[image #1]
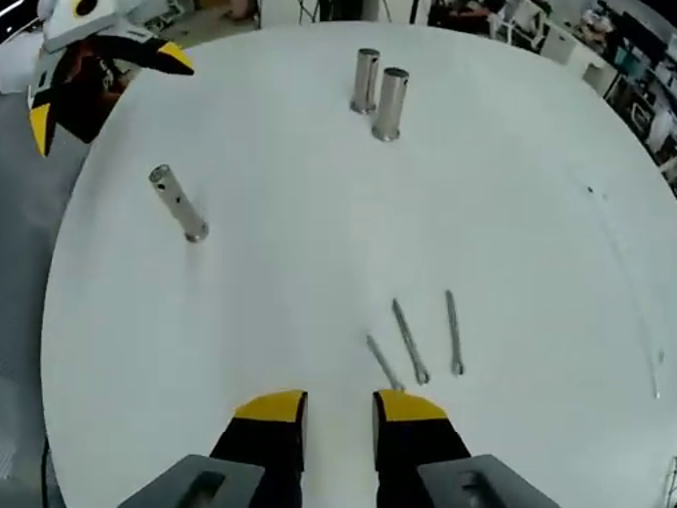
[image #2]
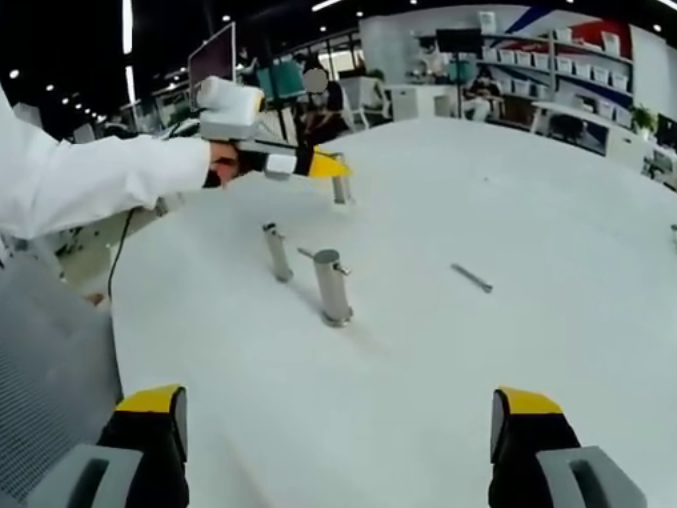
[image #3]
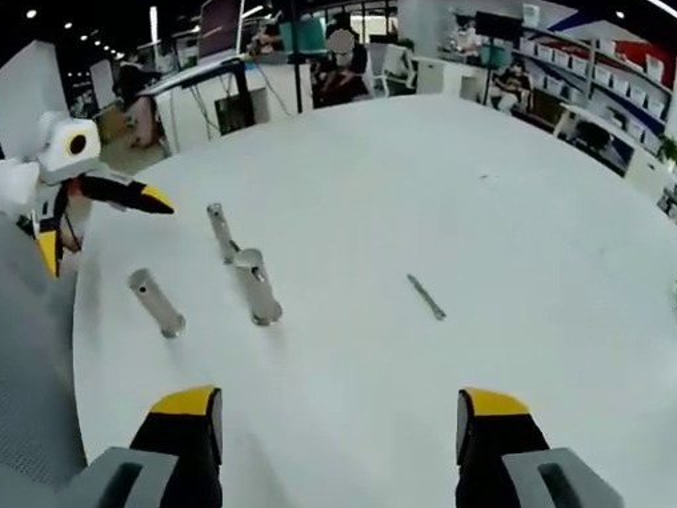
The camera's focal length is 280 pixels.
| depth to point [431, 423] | 6.0 inches |
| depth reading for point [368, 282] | 9.7 inches |
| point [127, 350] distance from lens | 7.5 inches |
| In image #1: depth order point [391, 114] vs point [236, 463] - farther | point [391, 114] |
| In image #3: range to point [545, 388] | 6.2 inches |
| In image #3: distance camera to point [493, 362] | 7.2 inches |
